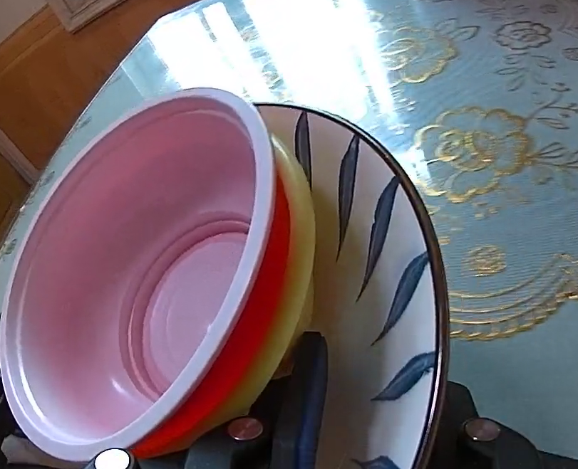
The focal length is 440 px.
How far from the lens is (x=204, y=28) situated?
2.271 feet

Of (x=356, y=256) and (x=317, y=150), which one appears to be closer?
(x=356, y=256)

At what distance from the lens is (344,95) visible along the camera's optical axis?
385mm

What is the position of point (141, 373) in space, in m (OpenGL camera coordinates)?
(-0.051, -0.046, -0.138)

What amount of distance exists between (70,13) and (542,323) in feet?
6.719

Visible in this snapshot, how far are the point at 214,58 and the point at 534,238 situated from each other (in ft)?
1.647

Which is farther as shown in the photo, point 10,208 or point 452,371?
point 10,208

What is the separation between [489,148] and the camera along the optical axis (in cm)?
27.5

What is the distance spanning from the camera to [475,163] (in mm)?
273

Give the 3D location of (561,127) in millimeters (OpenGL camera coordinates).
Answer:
(187, 76, -256)

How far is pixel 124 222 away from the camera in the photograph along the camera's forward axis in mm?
160

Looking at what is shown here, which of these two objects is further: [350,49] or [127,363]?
[350,49]

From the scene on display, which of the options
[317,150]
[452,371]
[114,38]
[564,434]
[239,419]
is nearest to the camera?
[239,419]

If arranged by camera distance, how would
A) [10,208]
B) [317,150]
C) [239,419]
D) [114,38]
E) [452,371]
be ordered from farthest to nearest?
[10,208] > [114,38] > [452,371] > [317,150] > [239,419]

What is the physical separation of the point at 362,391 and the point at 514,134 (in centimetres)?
24.9

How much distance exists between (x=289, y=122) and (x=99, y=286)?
92mm

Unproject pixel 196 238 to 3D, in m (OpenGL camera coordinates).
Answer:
(-0.034, -0.001, -0.158)

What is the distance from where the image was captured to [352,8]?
0.502m

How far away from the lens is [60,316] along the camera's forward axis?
5.55 inches

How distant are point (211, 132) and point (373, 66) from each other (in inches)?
11.99

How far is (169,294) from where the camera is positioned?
0.153 metres

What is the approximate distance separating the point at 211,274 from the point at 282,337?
0.200ft

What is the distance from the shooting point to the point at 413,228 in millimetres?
98
